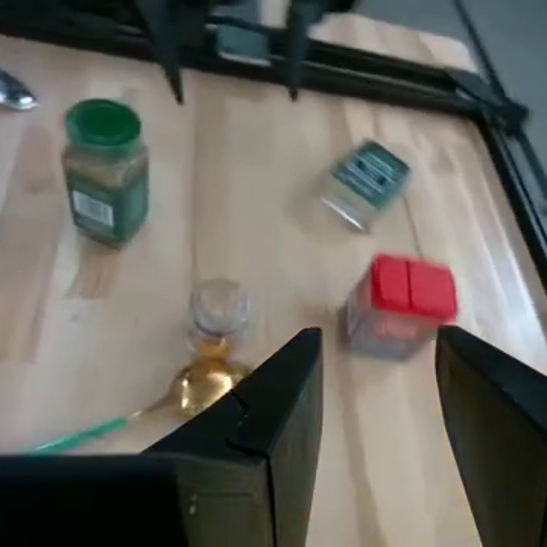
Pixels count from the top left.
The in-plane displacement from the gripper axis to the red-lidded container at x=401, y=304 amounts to 2.8 centimeters right and 8.5 centimeters down.
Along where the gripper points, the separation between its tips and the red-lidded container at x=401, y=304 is 21.4 centimeters.
